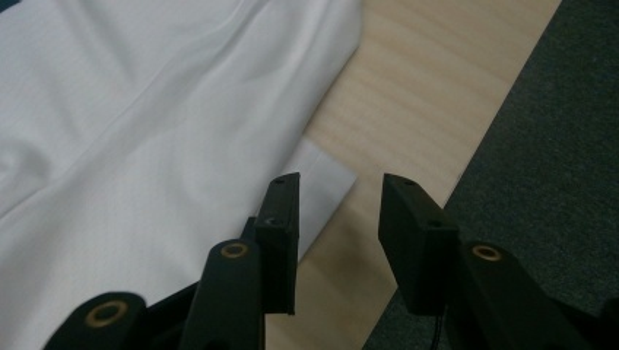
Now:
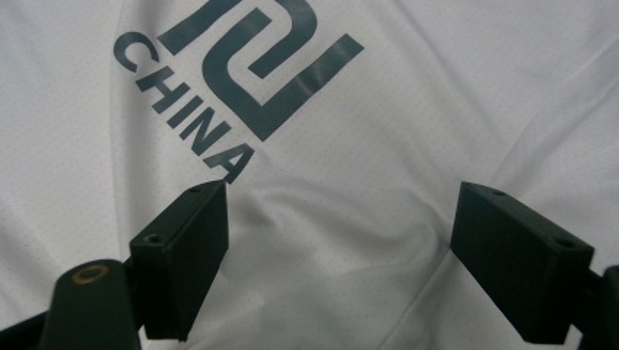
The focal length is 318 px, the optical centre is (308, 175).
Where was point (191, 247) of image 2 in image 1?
on the gripper
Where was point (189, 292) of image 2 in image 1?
on the gripper
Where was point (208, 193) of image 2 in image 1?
on the gripper
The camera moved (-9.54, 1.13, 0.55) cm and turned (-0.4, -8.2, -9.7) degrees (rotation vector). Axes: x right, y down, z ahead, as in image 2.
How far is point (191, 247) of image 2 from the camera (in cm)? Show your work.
In image 1: it moves with the camera, so can't triangulate
Estimated depth ≈ 8.4 cm
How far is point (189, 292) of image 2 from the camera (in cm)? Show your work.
In image 1: it moves with the camera, so can't triangulate
Estimated depth ≈ 8.2 cm
